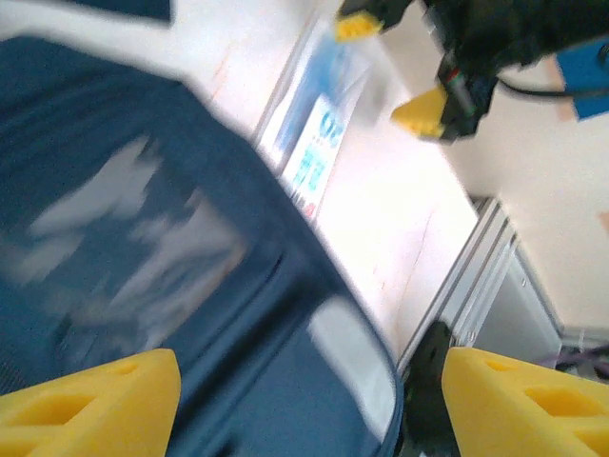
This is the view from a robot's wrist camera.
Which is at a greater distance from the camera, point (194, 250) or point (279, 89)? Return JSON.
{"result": "point (279, 89)"}

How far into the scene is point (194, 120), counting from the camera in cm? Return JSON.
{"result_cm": 20.2}

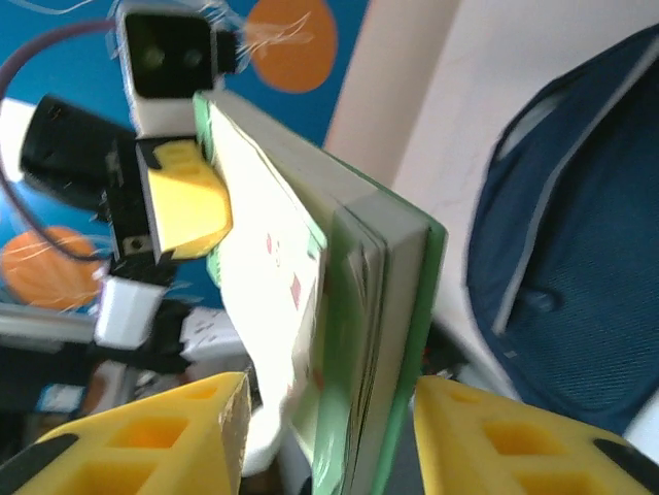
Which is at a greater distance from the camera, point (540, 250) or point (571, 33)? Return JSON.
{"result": "point (571, 33)"}

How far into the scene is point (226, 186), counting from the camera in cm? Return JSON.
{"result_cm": 15.5}

